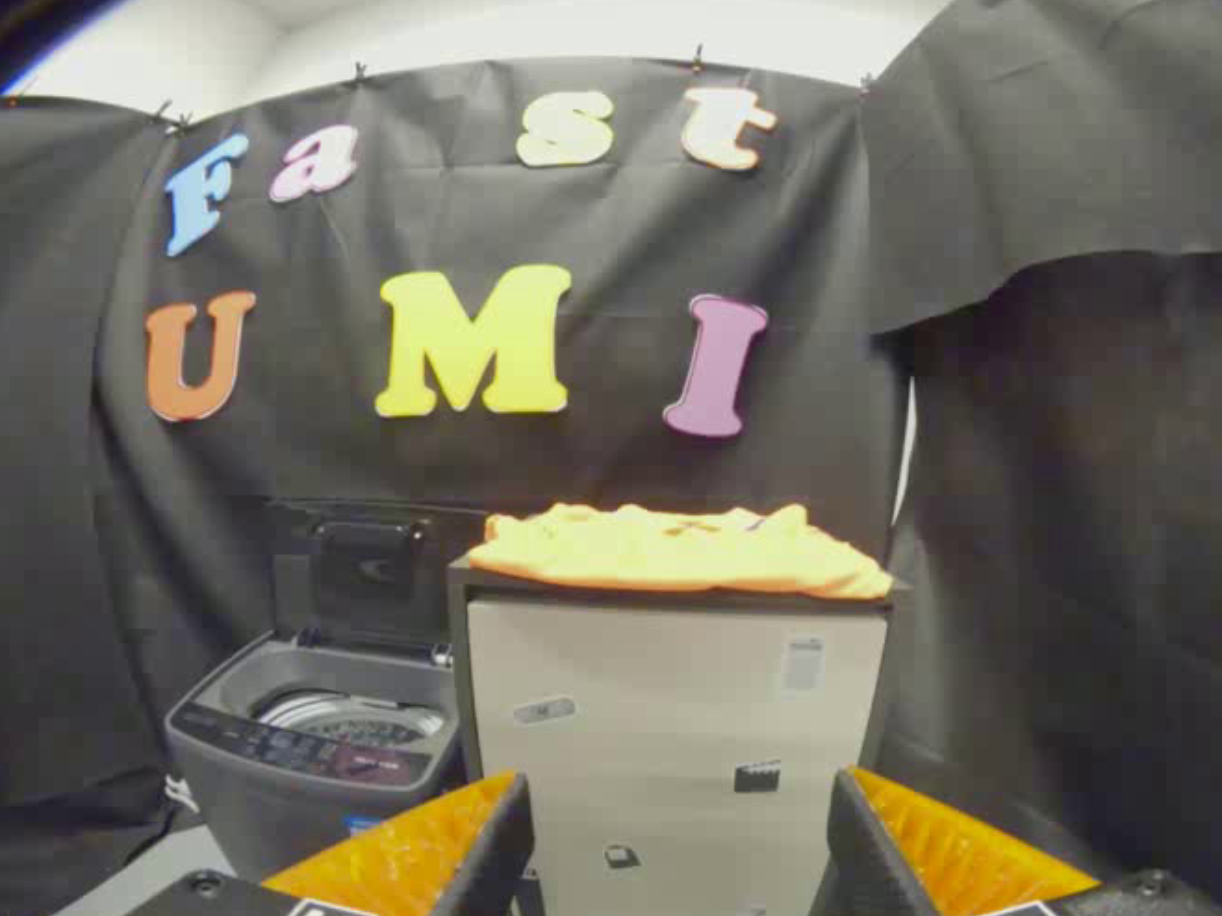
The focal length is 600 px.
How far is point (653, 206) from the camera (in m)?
0.960
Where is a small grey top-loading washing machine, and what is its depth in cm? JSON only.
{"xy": [316, 763], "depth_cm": 53.6}
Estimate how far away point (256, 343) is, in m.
0.890
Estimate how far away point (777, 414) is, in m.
1.053
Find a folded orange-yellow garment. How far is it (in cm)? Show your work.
Pixel: (677, 549)
Opposite edges: (483, 540), (869, 555)
Apparent size = √((869 − 483)² + (555 − 540)²) = 386 px
Physical size ≈ 36.6 cm
Depth = focal length × physical size ÷ apparent size = 600 × 36.6 ÷ 386 = 56.9 cm
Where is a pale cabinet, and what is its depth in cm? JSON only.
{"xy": [668, 781], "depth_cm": 55.2}
